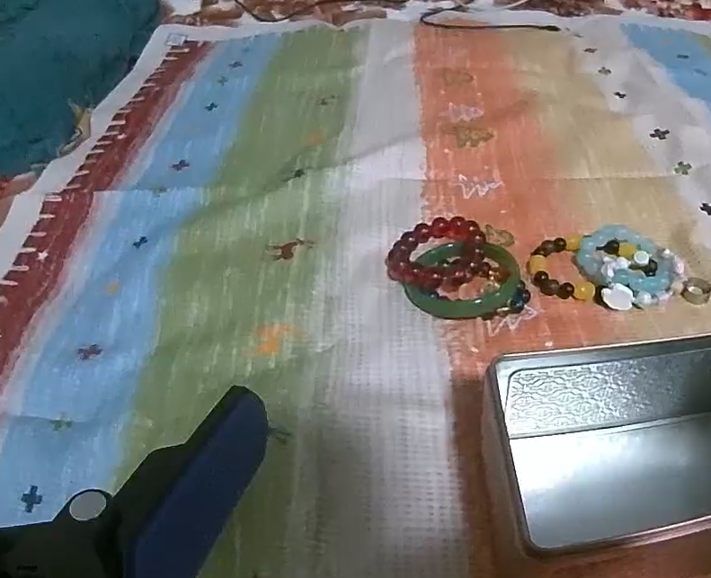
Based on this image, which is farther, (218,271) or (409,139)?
(409,139)

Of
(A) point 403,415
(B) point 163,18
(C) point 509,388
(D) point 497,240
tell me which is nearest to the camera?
(C) point 509,388

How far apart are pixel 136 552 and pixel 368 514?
188 mm

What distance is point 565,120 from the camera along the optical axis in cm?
49.2

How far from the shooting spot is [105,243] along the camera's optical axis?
1.388ft

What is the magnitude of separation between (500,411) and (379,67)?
19.88 inches

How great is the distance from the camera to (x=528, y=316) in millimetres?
325

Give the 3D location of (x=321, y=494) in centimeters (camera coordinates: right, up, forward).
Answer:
(-1.9, -9.5, 24.7)

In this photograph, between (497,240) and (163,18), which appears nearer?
(497,240)

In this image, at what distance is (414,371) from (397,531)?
3.77 inches

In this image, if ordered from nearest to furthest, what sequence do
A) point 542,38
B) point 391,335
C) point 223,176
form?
point 391,335
point 223,176
point 542,38

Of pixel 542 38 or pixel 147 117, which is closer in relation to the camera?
pixel 147 117

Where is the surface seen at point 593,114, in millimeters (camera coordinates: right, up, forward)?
(236, 177, 500)

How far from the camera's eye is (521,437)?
0.858 feet

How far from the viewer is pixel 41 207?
465mm

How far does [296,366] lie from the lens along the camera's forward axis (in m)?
0.315

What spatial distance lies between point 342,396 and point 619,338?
0.167 m

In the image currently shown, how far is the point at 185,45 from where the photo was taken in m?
0.743

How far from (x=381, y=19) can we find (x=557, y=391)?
2.185 feet

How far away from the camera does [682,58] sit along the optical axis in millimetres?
600

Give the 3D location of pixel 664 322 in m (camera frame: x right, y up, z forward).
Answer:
(0.191, -0.024, 0.307)

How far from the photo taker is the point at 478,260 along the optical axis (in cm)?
36.6
